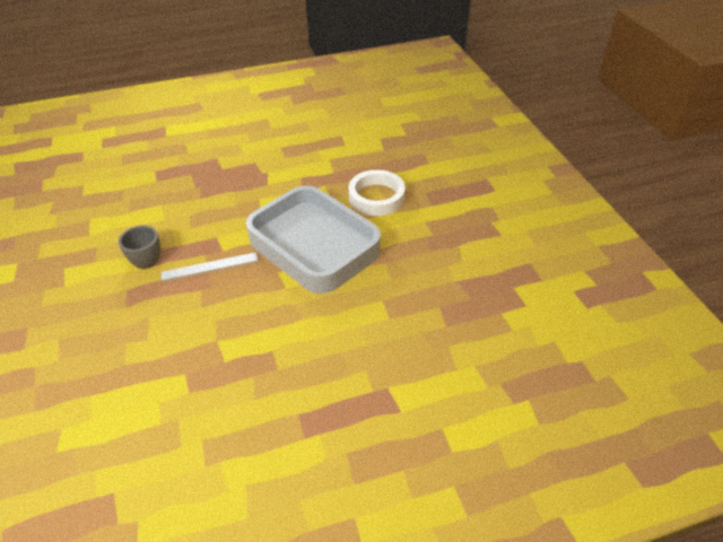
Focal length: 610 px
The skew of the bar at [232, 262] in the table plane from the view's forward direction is 74°.
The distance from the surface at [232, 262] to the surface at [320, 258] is 138mm.
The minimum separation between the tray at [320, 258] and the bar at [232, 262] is 7mm.
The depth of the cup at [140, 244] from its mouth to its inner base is 40mm.
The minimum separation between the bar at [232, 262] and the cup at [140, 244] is 21mm.
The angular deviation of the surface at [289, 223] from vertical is 90°.
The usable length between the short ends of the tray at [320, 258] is 176mm.
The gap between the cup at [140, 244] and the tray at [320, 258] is 135mm.
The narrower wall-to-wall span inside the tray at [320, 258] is 129mm.
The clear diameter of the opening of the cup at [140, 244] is 50mm.
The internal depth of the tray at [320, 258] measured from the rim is 29mm.
